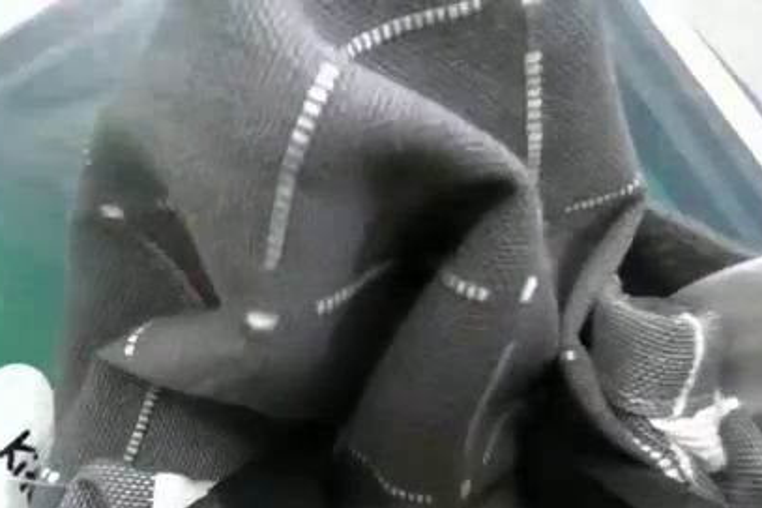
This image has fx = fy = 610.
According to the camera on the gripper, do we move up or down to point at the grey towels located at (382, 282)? Up.
